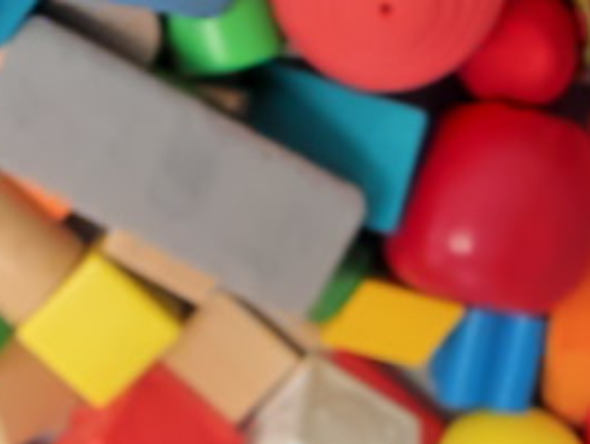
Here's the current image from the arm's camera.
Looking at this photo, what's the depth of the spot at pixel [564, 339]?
0.430 m
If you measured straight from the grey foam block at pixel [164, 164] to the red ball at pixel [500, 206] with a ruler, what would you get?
0.110 m
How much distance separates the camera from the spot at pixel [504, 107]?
0.407 m
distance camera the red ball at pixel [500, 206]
0.388 m
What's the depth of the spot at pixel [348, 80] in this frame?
0.393 m
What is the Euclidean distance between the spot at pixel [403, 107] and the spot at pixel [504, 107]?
0.036 m
